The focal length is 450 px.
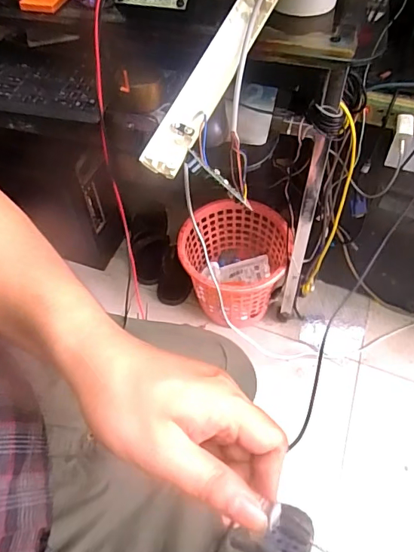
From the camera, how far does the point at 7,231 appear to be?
350 mm

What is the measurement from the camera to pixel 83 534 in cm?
44.0

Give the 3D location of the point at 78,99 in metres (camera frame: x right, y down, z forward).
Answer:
(-0.206, -0.283, 0.681)

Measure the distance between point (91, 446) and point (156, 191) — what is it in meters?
0.912

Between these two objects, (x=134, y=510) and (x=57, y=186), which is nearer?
(x=134, y=510)

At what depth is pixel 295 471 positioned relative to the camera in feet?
3.666

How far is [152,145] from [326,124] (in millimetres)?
308

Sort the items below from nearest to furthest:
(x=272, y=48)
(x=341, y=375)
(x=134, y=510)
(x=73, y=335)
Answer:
(x=73, y=335)
(x=134, y=510)
(x=272, y=48)
(x=341, y=375)

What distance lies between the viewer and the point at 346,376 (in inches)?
46.27

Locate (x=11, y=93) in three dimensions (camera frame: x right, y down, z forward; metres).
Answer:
(-0.322, -0.302, 0.703)

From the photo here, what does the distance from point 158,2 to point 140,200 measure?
0.774 m

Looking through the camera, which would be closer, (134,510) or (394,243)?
(134,510)

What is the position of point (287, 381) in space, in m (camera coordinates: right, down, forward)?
(0.201, 0.251, 1.193)

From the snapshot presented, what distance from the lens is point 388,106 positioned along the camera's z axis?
2.470 ft

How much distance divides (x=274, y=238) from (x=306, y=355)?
30.0cm

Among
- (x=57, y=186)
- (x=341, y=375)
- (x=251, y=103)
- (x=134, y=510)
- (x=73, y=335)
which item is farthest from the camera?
(x=341, y=375)

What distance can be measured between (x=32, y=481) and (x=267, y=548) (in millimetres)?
294

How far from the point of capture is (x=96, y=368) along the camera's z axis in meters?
0.285

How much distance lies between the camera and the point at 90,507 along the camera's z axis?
1.491 feet

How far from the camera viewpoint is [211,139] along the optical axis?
65.8 cm

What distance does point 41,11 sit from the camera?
0.633 meters

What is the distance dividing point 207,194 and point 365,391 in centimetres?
61.1
